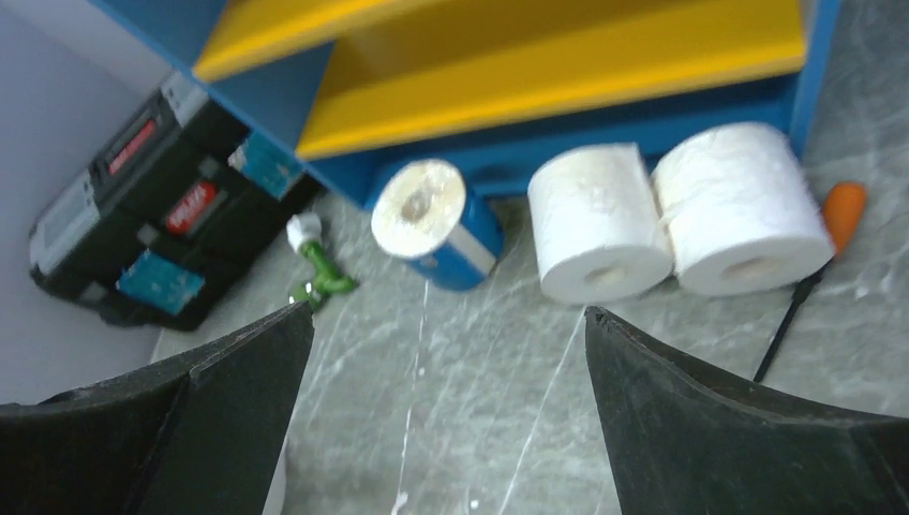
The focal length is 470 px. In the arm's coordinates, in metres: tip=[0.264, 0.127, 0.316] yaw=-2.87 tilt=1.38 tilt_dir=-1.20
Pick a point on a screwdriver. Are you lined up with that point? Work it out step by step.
Screwdriver: at (845, 215)
Spot straight below the gripper: (631, 429)
Offset right in the picture ≈ 0.193 m
Offset up in the picture ≈ 0.146 m
Picture right, in the arm's axes = (cos(yaw), sin(yaw)) = (cos(-2.87), sin(-2.87)) = (-0.963, -0.268)
Picture up, in the arm's axes = (-sin(yaw), cos(yaw)) = (0.268, -0.963)
Move = offset right × picture right + offset up × picture up = 0.193 × (-0.963, -0.268) + 0.146 × (0.268, -0.963) = (-0.147, -0.192) m
Target = tip + move = (0.264, 0.127) + (-0.147, -0.192) = (0.117, -0.065) m
Distance to move = √((-0.147)² + (-0.192)²) = 0.242 m
Lined up (within 0.02 m)? 0.242 ≥ 0.02, so no
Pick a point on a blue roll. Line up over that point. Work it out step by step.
Blue roll: at (434, 220)
Spot straight below the gripper: (631, 429)
Offset right in the picture ≈ -0.135 m
Offset up in the picture ≈ 0.187 m
Picture right, in the arm's axes = (cos(yaw), sin(yaw)) = (cos(-2.87), sin(-2.87)) = (-0.963, -0.268)
Picture up, in the arm's axes = (-sin(yaw), cos(yaw)) = (0.268, -0.963)
Move = offset right × picture right + offset up × picture up = -0.135 × (-0.963, -0.268) + 0.187 × (0.268, -0.963) = (0.180, -0.144) m
Target = tip + move = (0.264, 0.127) + (0.180, -0.144) = (0.444, -0.017) m
Distance to move = √(0.180² + (-0.144)²) = 0.231 m
Lined up before moving (within 0.02 m)? 0.231 ≥ 0.02, so no
